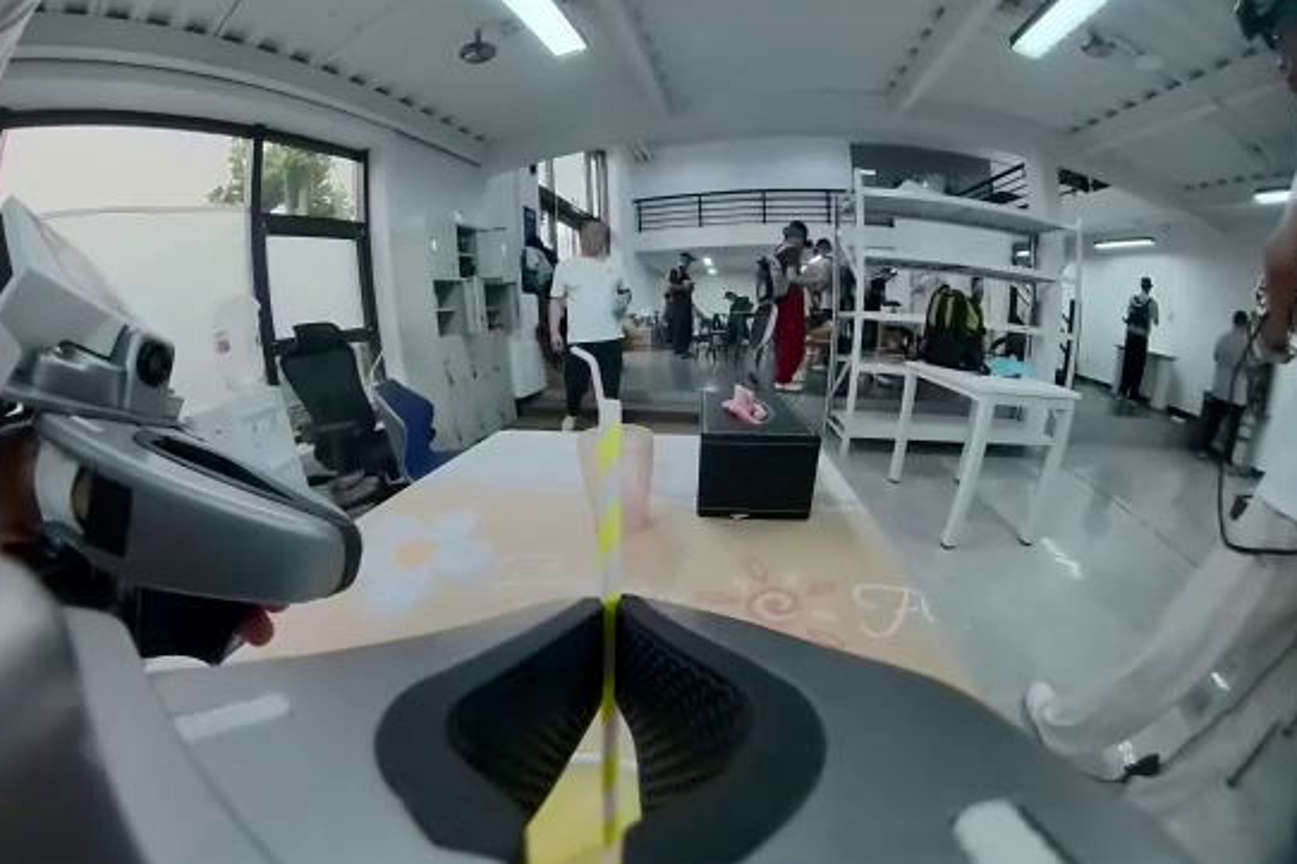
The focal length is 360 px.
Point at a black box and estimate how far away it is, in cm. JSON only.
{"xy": [754, 470], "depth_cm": 36.1}
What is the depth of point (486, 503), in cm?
44.0
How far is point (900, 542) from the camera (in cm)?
139.7
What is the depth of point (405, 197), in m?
2.436
